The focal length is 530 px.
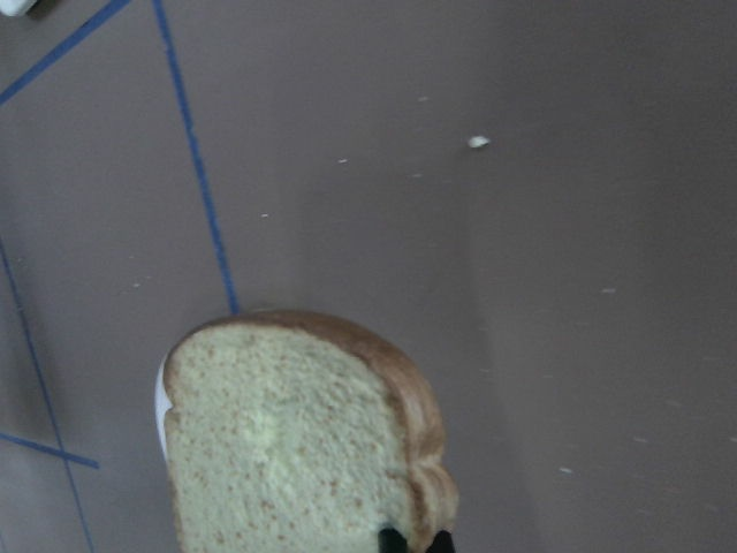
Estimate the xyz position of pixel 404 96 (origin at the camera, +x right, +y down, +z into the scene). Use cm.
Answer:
(1.7, -8.7, 26.1)

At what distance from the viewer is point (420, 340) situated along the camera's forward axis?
29.0 centimetres

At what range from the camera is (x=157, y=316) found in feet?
1.510

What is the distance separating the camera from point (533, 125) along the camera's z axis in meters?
0.226

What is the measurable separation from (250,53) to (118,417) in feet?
1.388

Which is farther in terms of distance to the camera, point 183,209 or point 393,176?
point 183,209

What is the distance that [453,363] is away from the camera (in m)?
0.281

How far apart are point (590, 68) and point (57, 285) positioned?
566mm

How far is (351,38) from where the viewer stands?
0.272 metres

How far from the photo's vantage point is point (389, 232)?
11.27 inches

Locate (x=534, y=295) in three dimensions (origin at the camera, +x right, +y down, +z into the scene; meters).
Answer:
(0.075, 0.009, 0.244)

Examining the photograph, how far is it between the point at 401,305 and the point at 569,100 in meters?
0.133

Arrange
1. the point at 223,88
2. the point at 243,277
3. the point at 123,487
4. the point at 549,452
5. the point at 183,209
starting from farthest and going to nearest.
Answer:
the point at 123,487
the point at 183,209
the point at 243,277
the point at 223,88
the point at 549,452

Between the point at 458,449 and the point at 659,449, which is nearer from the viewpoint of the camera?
the point at 659,449

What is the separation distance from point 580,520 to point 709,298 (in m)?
0.125

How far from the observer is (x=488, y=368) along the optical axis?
0.879ft

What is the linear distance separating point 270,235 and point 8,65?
0.390m

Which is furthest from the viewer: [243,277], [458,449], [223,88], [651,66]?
[243,277]

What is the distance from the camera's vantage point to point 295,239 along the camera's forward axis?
1.090ft

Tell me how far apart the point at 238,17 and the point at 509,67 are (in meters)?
0.177

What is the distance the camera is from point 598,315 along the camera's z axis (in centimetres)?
22.8

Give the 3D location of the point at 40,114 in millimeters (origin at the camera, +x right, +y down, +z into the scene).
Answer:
(-314, -153, 506)
